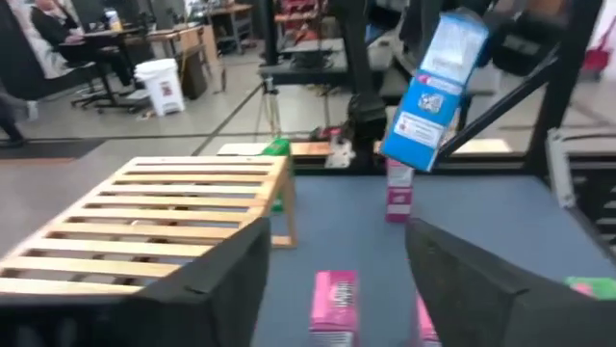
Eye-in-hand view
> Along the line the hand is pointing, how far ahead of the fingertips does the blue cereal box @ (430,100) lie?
15.0 centimeters ahead.
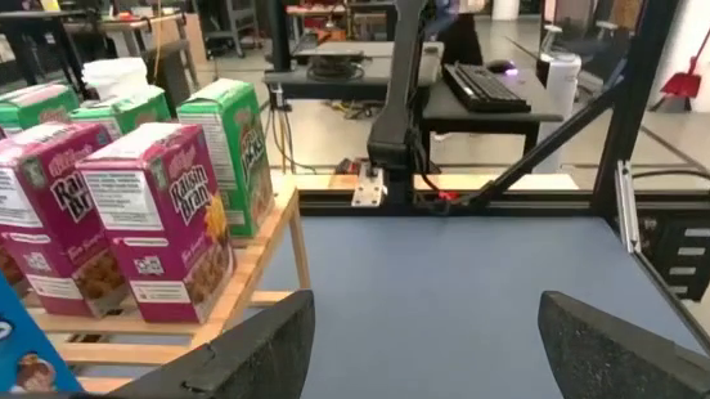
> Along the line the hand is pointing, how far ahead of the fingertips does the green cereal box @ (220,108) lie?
23.7 centimeters ahead.
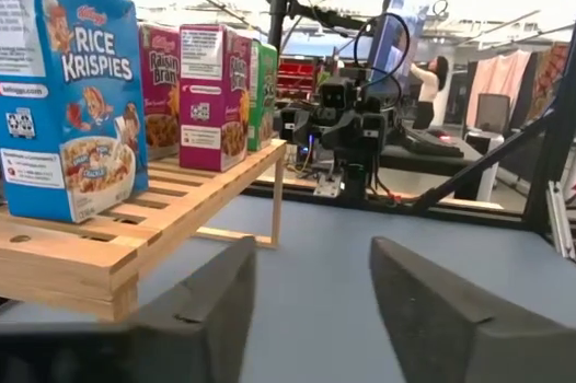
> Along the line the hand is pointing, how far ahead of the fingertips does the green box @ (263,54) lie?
32.9 centimeters ahead.
